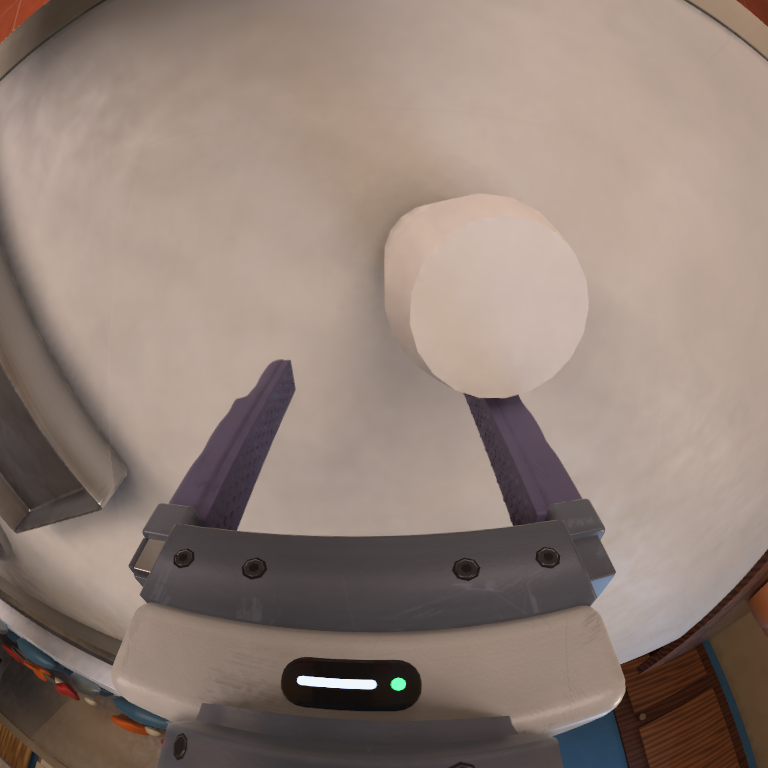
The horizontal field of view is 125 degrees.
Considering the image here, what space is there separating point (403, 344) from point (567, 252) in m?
0.059

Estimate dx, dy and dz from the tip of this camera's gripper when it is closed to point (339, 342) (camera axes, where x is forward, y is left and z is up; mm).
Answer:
(69, 27, 22)

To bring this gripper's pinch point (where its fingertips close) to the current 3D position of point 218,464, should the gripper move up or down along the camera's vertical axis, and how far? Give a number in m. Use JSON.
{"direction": "down", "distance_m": 0.030}

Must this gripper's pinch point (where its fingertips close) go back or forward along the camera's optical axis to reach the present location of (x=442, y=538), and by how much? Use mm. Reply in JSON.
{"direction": "back", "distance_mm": 109}

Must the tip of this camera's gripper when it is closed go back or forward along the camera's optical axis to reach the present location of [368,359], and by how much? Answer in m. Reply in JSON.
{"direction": "forward", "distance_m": 0.075}

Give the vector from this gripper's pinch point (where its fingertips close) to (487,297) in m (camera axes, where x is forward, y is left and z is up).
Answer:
(-0.075, -0.033, 0.018)

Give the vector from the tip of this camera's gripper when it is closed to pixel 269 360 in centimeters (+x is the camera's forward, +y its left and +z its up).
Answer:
(7.5, 7.9, 1.1)

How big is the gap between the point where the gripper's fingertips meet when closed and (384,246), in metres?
0.089

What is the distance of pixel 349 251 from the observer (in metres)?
0.209

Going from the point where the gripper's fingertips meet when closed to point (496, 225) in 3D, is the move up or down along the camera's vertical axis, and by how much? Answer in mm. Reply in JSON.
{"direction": "up", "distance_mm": 36}

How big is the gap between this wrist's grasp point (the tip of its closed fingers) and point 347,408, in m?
0.100

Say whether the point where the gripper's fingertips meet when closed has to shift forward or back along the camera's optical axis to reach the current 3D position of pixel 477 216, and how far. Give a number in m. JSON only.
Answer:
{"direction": "back", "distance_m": 0.083}

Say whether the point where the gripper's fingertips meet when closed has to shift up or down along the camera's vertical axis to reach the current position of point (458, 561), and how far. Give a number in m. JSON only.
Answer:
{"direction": "down", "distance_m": 0.037}

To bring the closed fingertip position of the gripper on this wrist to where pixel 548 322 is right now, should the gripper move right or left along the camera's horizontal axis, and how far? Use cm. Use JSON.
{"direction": "right", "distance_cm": 5.3}

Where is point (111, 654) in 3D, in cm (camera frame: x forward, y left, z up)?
(62.2, 84.9, -84.2)

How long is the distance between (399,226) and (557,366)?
9.8cm

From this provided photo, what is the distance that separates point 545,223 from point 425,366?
57 millimetres

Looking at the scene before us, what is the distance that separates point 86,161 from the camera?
0.533 feet

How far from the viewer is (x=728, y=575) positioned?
530mm

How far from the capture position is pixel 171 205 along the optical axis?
189mm
